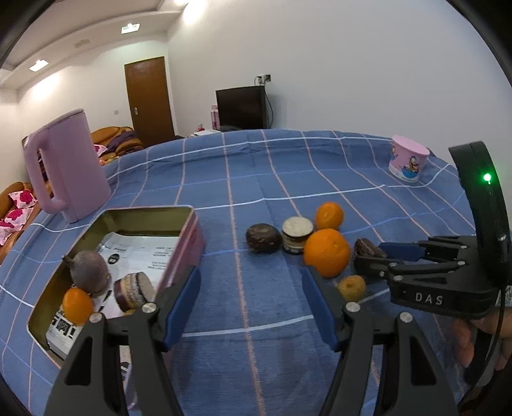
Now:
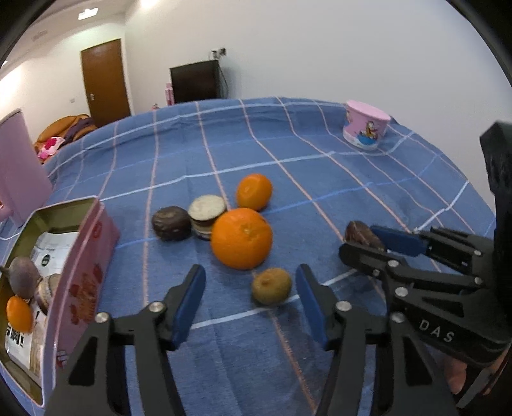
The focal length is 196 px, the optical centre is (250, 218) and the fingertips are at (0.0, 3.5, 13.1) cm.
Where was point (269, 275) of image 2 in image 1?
[351, 280]
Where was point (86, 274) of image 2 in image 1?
[182, 276]
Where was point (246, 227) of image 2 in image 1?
[335, 243]
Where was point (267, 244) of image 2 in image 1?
[347, 257]
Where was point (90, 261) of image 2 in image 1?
[186, 264]
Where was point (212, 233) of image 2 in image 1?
[304, 247]
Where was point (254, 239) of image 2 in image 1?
[341, 252]
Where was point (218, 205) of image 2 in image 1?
[307, 225]
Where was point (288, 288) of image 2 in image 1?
[364, 290]
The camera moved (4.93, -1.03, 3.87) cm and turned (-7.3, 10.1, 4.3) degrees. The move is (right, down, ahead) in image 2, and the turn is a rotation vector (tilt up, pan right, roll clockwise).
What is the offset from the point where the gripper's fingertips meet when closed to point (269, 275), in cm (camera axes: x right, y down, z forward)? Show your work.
Same point in image 1: (351, 280)
Lens distortion: too large to triangulate
Estimated depth ≈ 12.3 cm
Right of the camera = (x − centre x) × depth / focal length = (269 − 250) × 12.3 / 196 = 1.2 cm
Down from the camera = (y − centre y) × depth / focal length = (275 − 218) × 12.3 / 196 = 3.6 cm
From the fingertips = (right, down, depth) − fingertips = (1.2, 3.6, 12.3) − (0.0, 3.5, 13.1) = (1.2, 0.1, -0.8) cm
Between the fingers? yes
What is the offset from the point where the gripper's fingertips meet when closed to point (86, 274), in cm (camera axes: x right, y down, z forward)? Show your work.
Same point in image 1: (182, 276)
Lens distortion: too large to triangulate
Estimated depth ≈ 11.1 cm
Right of the camera ≈ -13.2 cm
Down from the camera ≈ 4.5 cm
From the fingertips = (right, down, depth) − fingertips = (-13.2, 4.5, 11.1) − (0.0, 3.5, 13.1) = (-13.2, 1.0, -2.0) cm
Between the fingers? no
